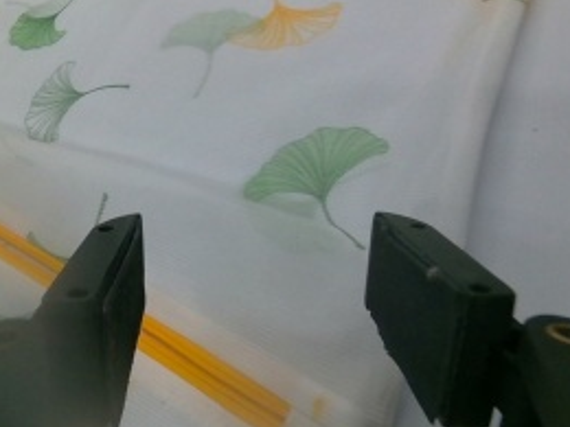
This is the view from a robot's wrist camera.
Along the camera's viewing axis, the spot at pixel column 47, row 128 is 0.237 m out.
Along the camera's viewing axis, the spot at pixel column 292, row 401 is 0.149 m out.
Along the camera's viewing axis, the spot at pixel column 483, row 366 is 0.075 m out.
Along the camera's viewing axis, the spot at pixel column 336, row 149 is 0.192 m out.
Along the camera's viewing axis, the spot at pixel column 23, row 241 is 0.201 m out.
Along the camera's viewing axis, the spot at pixel column 527, row 9 is 0.207 m out.
The photo places the spot at pixel column 20, row 255 at a depth of 0.197 m.
